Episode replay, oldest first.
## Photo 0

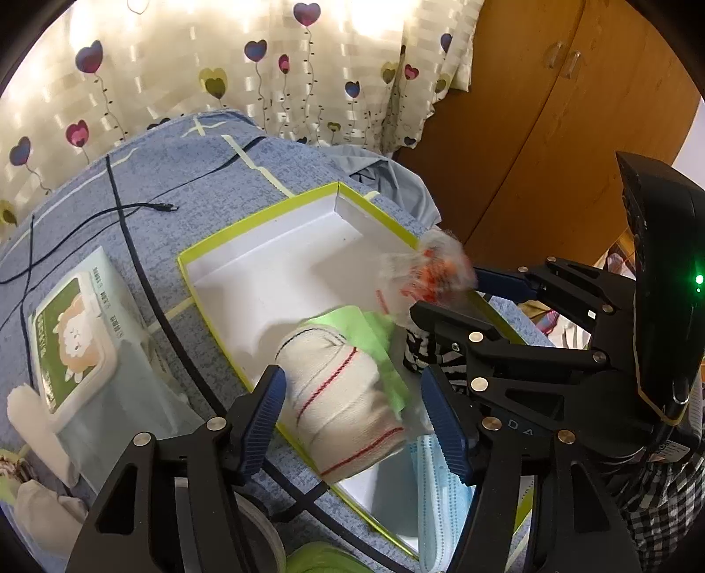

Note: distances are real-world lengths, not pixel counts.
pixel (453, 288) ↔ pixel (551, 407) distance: 9 cm
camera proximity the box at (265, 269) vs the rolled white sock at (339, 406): The rolled white sock
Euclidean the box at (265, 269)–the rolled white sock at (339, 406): 13 cm
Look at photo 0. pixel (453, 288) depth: 16 cm
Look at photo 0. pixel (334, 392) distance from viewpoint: 11 cm
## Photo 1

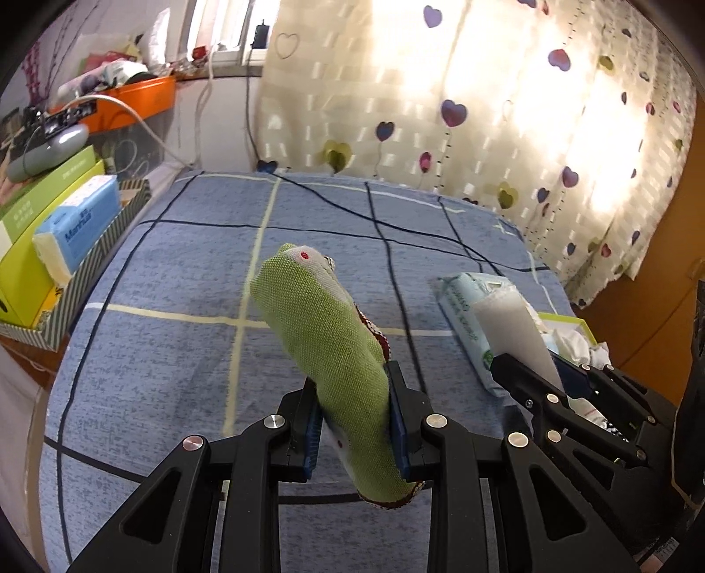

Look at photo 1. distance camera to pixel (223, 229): 32 cm
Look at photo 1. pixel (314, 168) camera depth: 50 cm
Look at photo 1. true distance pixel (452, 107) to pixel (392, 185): 24 cm
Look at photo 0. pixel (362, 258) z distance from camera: 22 cm
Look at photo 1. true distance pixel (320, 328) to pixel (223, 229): 30 cm
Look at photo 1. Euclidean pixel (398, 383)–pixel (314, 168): 51 cm
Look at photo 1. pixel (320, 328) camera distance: 9 cm
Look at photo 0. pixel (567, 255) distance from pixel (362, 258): 80 cm
